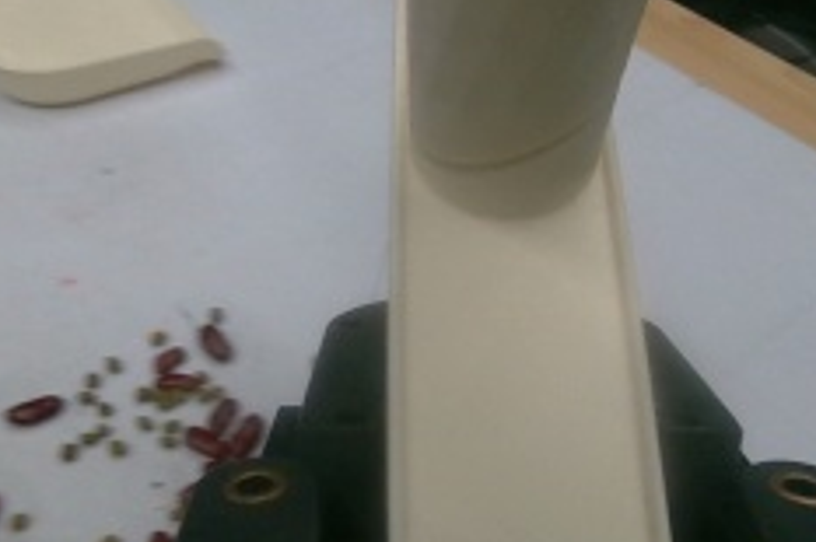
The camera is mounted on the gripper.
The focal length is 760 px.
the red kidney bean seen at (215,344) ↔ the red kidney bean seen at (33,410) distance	60 mm
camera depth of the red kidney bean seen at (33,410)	237 mm
